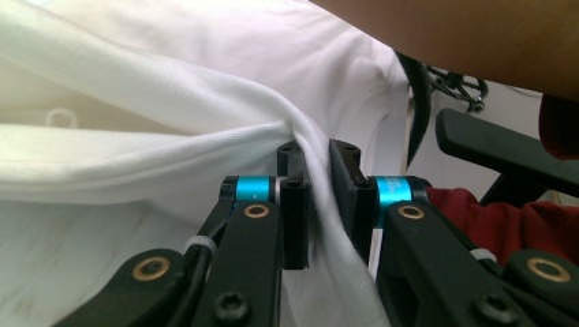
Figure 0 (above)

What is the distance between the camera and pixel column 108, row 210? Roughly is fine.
about 16 cm
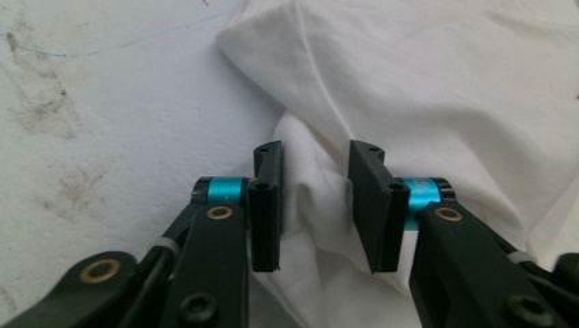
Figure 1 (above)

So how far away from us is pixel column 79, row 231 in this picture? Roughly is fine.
about 9 cm
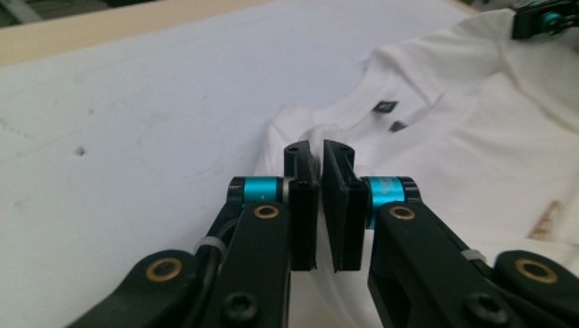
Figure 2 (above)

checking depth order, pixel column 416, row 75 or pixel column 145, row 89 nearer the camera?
pixel column 145, row 89
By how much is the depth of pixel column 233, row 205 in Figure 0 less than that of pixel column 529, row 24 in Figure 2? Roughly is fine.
19 cm
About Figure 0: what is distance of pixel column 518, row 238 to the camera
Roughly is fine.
about 29 cm
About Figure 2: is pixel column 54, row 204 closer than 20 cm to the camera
yep
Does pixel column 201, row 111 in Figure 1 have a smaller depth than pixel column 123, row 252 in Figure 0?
yep
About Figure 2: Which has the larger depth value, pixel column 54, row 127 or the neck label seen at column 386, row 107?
the neck label seen at column 386, row 107
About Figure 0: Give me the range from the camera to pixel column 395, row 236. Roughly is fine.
about 7 cm
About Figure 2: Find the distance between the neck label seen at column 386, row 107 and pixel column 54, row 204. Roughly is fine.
about 23 cm
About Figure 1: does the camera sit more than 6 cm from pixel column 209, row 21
yep
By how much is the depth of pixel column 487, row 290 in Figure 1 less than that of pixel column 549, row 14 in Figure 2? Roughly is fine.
22 cm
